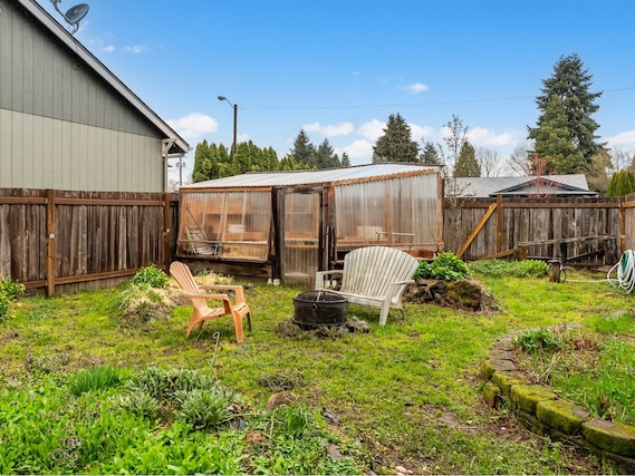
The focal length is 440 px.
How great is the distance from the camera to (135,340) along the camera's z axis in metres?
4.98

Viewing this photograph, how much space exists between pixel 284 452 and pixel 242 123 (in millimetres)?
22116

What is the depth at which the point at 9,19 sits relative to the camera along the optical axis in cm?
823

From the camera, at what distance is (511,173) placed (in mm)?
36107

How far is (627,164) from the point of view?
3309 centimetres

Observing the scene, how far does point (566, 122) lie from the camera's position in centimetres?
2874

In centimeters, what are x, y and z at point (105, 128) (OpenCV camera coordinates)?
(-483, -249, 1000)

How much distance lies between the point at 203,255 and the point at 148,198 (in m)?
1.60

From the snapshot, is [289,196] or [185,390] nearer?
[185,390]

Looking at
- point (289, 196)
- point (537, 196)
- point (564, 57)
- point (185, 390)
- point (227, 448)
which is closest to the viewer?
point (227, 448)

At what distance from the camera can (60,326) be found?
5.46 meters

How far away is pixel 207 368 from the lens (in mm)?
4031

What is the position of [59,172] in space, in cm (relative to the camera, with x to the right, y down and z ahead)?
(-535, -137, 909)

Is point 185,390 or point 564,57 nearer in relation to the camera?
point 185,390

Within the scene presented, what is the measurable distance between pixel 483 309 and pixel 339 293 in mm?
2193

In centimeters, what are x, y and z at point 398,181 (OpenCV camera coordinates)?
(166, -116, 911)

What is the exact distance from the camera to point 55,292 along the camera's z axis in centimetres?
719

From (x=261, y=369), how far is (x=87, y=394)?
153cm

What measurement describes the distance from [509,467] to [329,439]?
1.08m

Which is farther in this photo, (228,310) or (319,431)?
(228,310)

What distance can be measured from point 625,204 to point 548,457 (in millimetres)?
8669

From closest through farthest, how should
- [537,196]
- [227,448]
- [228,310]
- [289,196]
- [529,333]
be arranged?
[227,448] → [529,333] → [228,310] → [289,196] → [537,196]

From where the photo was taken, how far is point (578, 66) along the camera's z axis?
96.7ft
